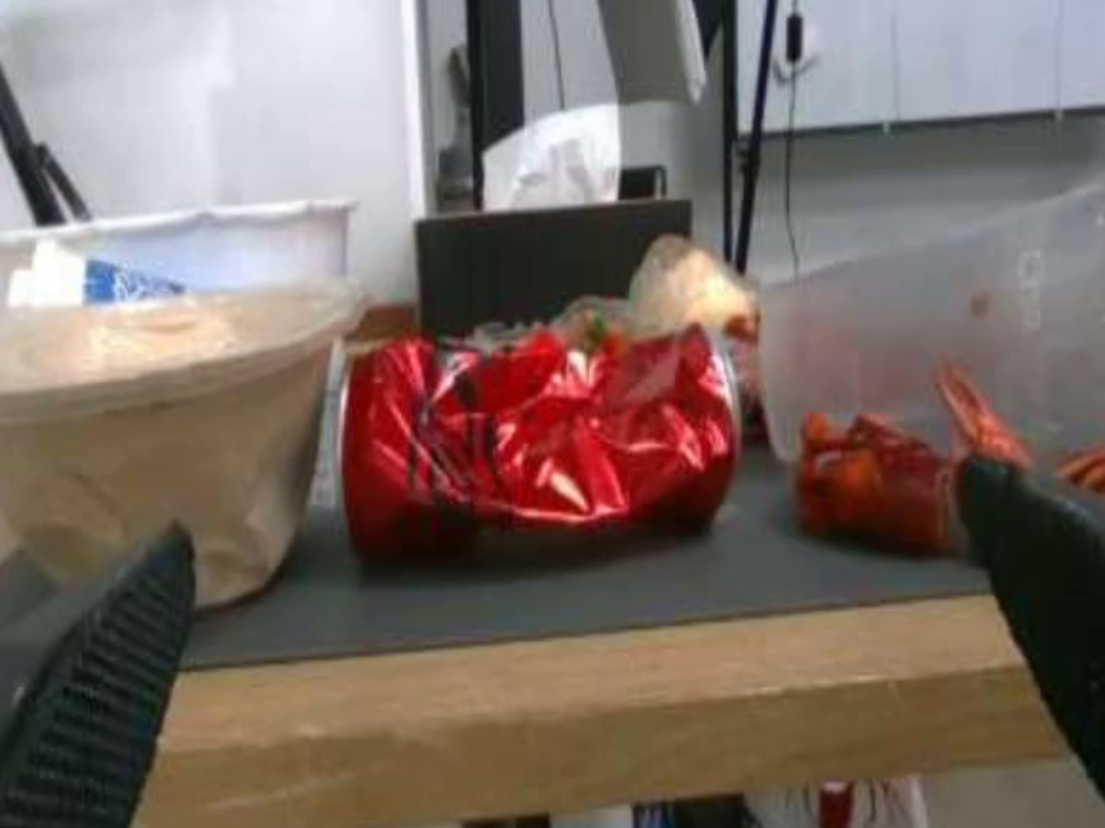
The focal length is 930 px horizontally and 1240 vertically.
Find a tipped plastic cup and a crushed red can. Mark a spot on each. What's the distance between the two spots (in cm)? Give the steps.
Tipped plastic cup: pixel (1007, 315), depth: about 32.1 cm
Crushed red can: pixel (533, 440), depth: about 32.0 cm
Gap across the image: about 16.7 cm
Depth gap = 32.1 - 32.0 = 0.1 cm
Total distance = sqrt(gap across the image^2 + depth gap^2) = sqrt(16.7^2 + 0.1^2) = 16.7 cm
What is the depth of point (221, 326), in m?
0.41
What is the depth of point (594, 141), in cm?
81.0
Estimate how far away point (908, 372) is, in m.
0.34
